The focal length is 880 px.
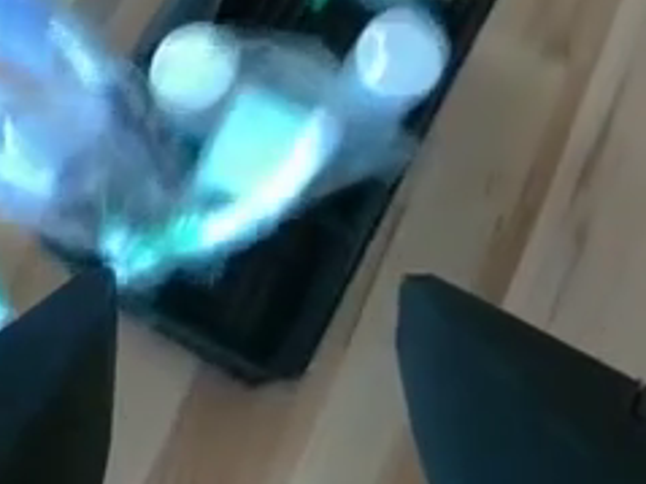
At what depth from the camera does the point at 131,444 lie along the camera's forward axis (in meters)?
0.296

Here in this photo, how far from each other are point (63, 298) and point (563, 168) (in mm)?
269

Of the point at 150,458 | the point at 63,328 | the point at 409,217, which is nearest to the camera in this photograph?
the point at 63,328

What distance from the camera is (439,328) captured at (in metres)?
0.095

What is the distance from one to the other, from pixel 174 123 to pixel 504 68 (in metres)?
0.165

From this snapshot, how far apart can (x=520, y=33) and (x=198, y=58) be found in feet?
0.552

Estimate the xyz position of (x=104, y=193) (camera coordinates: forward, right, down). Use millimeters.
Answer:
(193, -50, -11)

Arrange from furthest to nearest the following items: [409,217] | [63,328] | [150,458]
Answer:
1. [409,217]
2. [150,458]
3. [63,328]

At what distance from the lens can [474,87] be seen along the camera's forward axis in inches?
13.22

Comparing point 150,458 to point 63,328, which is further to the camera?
point 150,458

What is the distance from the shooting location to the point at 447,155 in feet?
1.083

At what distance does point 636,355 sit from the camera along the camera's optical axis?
1.079 feet

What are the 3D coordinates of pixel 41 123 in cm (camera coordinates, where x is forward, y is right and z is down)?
(11.7, -3.9, -1.7)

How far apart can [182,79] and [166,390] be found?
0.419ft

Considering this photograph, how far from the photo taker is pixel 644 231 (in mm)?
337

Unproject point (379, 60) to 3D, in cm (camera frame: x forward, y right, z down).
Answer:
(22.3, 1.4, -4.6)

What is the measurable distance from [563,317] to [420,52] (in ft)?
0.456

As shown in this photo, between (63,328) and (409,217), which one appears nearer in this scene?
(63,328)

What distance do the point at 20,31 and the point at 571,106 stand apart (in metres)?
0.249

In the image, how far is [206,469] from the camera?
0.299 m

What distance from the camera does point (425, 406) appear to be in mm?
101

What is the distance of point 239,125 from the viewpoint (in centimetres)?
21.0
